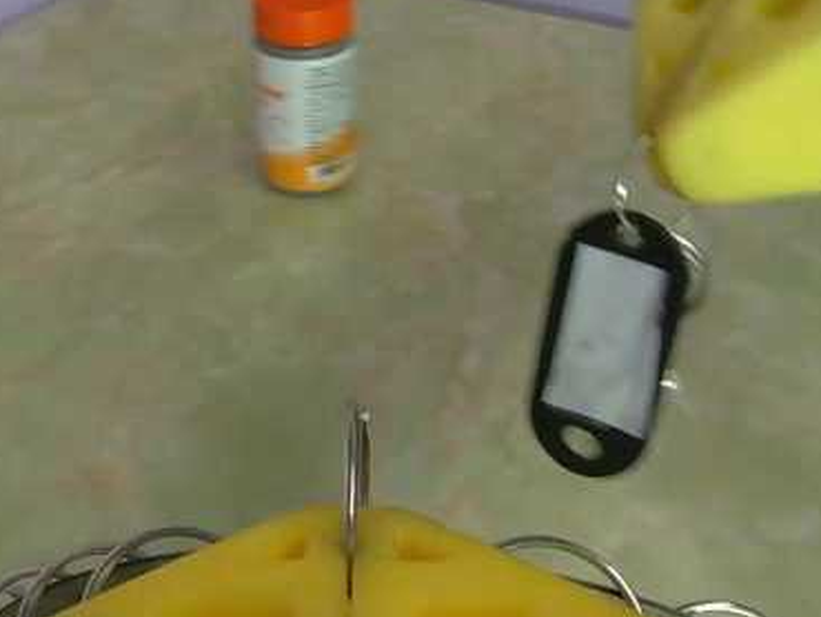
**How far left/right must the TCP travel to sit in line with the black key at x=600, y=338?
a: 4.5 cm right
b: 4.5 cm left**
a

**How much reach is still needed along the approach axis to get level with the black key at x=600, y=338?
a: 6.0 cm
b: 3.2 cm**
a

